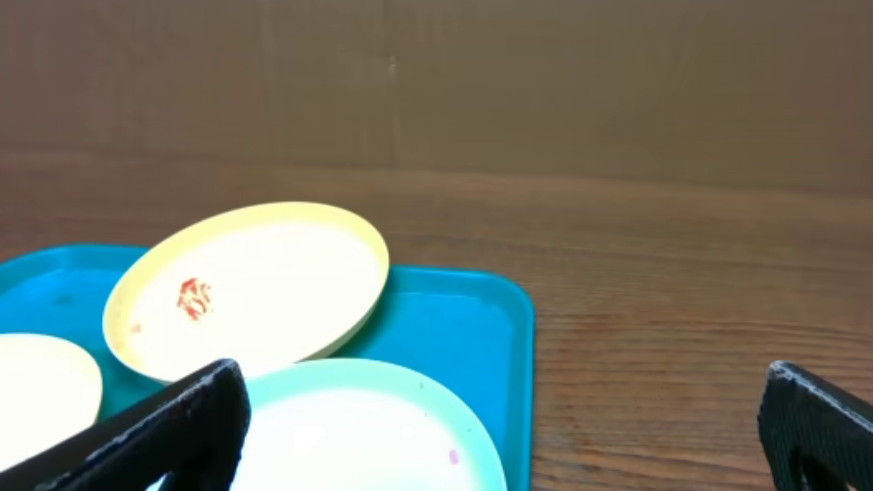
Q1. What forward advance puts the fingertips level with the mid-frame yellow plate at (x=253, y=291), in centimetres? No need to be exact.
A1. Roughly 26cm

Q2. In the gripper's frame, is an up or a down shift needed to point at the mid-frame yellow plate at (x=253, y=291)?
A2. Down

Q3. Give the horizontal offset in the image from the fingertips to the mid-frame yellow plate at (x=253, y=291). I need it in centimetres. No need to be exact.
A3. 19cm to the left

